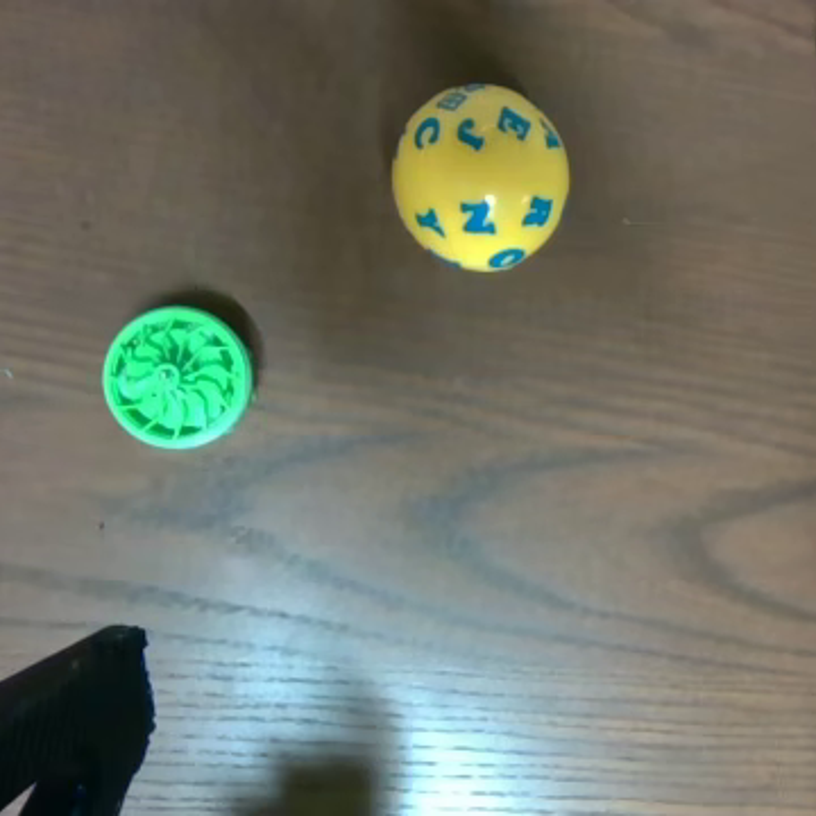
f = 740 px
Which way is the ball from the hand, and how far along each of the hand's axes? I need it in metres. Format: JSON Count right and up and forward as positive.
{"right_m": -0.003, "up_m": 0.036, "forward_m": 0.184}
How far apart sideways are the gripper tips and the green disc, and in what direction? I need it in metres. Format: JSON Use signs: + is right.
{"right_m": -0.112}
What is the distance between the camera and the green disc? I need it in metres. Format: JSON
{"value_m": 0.266}
